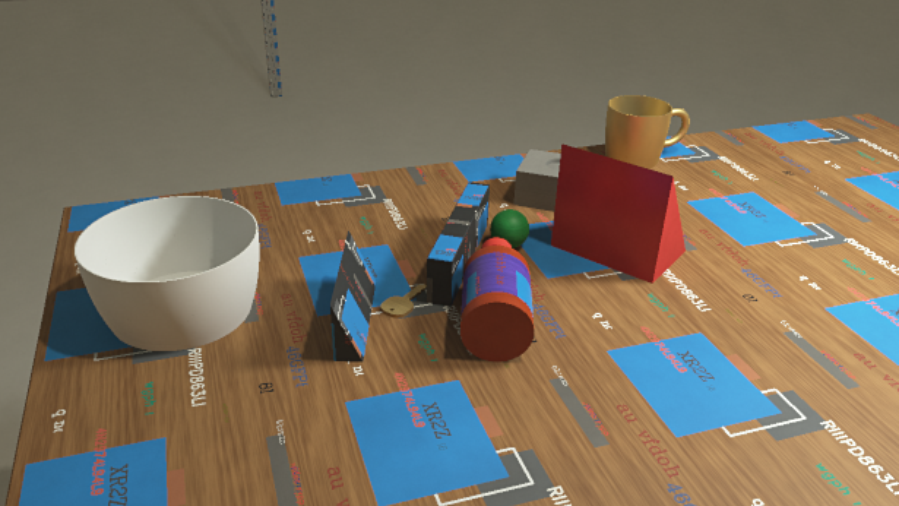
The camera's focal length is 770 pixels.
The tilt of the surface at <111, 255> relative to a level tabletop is 81°.
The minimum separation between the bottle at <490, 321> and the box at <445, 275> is 0.007 m.
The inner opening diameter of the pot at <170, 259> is 0.145 m.
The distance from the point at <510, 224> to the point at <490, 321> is 0.177 m.
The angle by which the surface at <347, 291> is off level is 67°.
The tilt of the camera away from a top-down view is 59°.
